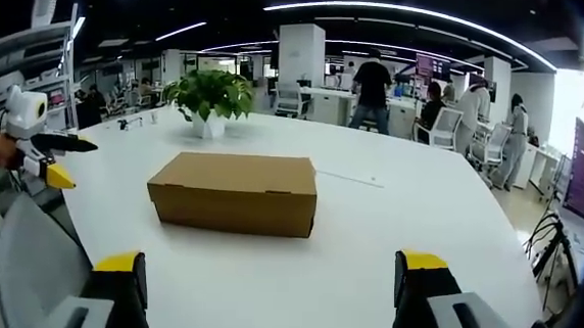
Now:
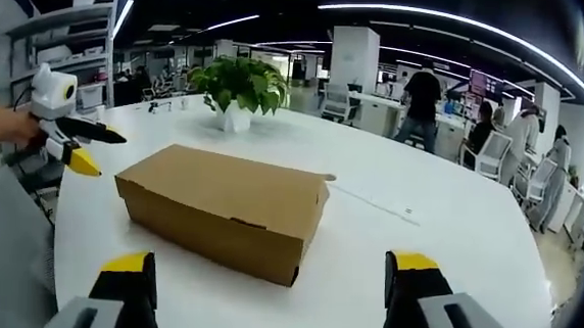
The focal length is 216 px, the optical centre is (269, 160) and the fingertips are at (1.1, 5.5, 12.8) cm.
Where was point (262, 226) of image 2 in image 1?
[288, 191]
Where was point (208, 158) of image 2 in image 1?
[216, 158]
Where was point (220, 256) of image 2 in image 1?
[244, 228]
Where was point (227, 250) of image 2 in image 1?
[251, 221]
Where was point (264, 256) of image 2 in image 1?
[287, 216]
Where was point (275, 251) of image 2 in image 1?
[295, 210]
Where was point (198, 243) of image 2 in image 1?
[224, 222]
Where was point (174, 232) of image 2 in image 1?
[200, 219]
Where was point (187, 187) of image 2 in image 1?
[217, 180]
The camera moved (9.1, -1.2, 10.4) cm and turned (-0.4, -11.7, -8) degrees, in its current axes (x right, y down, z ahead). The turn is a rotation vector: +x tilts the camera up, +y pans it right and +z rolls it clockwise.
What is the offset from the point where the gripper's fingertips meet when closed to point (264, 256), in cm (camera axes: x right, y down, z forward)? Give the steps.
In image 1: (287, 216)
Lens distortion: small
Without the rotation = (287, 216) rotated by (0.4, 11.7, 8) degrees = (324, 222)
Disparity in x = 324 - 264 = 60 px
Pixels from centre = 324 - 269 = 55 px
Depth = (focal length * move right - pixels from centre * move ahead) / disparity = (216 * 9.1 - 55 * 10.4) / 60 = (1965.6 - 572) / 60 = 1393.6 / 60 = 23.2 cm
Right of the camera ~ -0.5 cm
Down from the camera ~ 11.2 cm
Offset = (right, down, depth) - fingertips = (-0.5, 11.2, 23.2) - (1.1, 5.5, 12.8) = (-1.6, 5.7, 10.4) cm
Between the fingers? no
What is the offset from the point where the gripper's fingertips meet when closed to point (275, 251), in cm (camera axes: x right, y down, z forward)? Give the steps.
In image 1: (295, 210)
Lens distortion: small
Without the rotation = (295, 210) rotated by (0.4, 11.7, 8) degrees = (334, 217)
Disparity in x = 334 - 275 = 59 px
Pixels from centre = 334 - 269 = 65 px
Depth = (focal length * move right - pixels from centre * move ahead) / disparity = (216 * 9.1 - 65 * 10.4) / 59 = (1965.6 - 676) / 59 = 1289.6 / 59 = 21.9 cm
Right of the camera ~ 0.7 cm
Down from the camera ~ 9.9 cm
Offset = (right, down, depth) - fingertips = (0.7, 9.9, 21.9) - (1.1, 5.5, 12.8) = (-0.4, 4.4, 9.1) cm
Between the fingers? no
